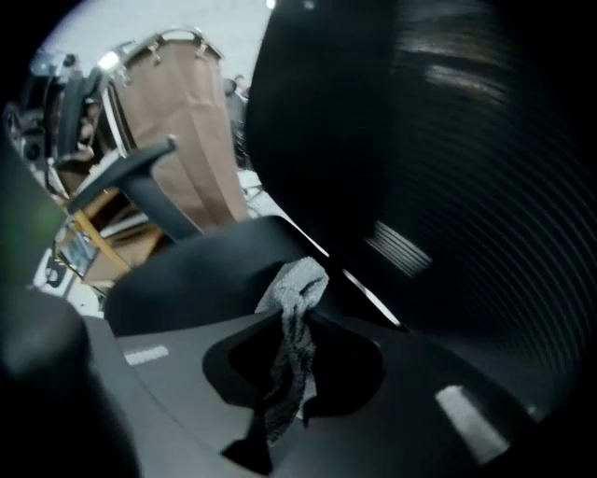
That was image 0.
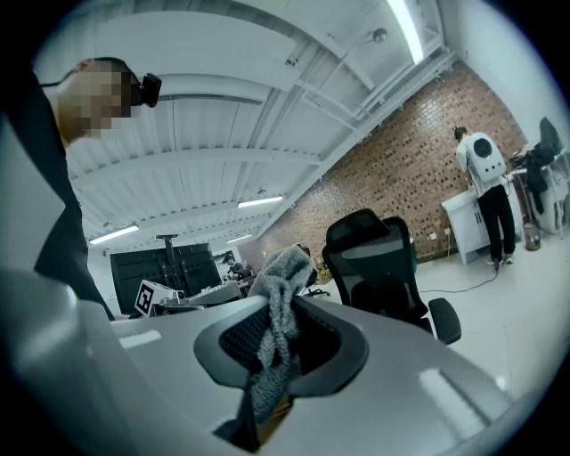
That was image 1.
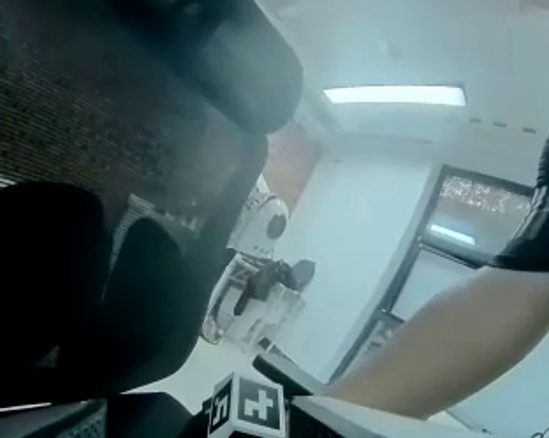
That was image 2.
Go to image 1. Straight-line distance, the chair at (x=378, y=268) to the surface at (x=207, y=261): 181cm.
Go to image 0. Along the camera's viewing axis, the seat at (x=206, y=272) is 19cm out.
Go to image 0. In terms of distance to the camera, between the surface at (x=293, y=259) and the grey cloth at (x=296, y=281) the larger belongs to the surface at (x=293, y=259).
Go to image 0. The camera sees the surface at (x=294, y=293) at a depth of 10cm.
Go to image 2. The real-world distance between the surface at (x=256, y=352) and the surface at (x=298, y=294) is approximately 74cm.
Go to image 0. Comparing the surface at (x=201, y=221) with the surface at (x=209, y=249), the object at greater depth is the surface at (x=201, y=221).
